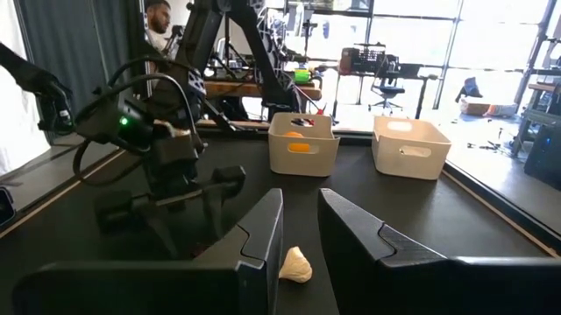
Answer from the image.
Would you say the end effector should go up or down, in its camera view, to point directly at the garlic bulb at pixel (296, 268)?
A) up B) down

B)

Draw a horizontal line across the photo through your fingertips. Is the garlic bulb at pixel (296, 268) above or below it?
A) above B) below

B)

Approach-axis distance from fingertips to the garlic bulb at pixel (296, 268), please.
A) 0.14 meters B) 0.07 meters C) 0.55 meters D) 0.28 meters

A)

